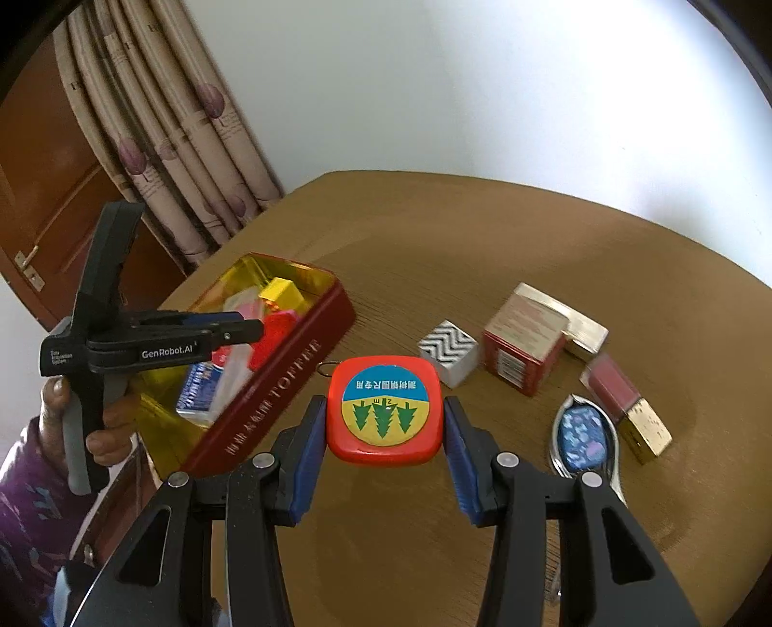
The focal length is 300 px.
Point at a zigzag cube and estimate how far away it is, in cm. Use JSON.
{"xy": [449, 352], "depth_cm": 19.1}
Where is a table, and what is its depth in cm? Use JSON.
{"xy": [483, 232], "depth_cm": 30.7}
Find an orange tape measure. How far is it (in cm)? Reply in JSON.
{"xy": [385, 410], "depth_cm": 9.8}
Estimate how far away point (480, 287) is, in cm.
25.6
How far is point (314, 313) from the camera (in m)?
0.242
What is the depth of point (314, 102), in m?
0.479
